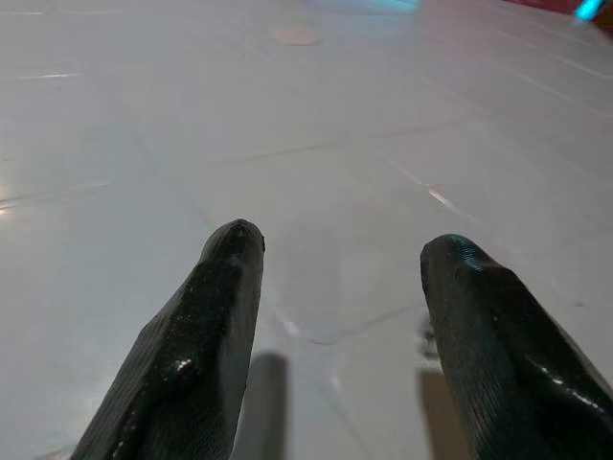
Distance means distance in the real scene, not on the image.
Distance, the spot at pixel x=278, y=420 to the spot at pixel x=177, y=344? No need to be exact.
Looks like 61 mm.
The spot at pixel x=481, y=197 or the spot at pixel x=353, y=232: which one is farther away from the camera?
Looks like the spot at pixel x=481, y=197.
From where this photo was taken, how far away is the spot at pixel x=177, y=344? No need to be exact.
It's roughly 60 mm from the lens.
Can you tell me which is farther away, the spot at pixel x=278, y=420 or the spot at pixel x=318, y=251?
The spot at pixel x=318, y=251 is the farther one.
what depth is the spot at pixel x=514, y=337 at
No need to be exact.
Roughly 62 mm.
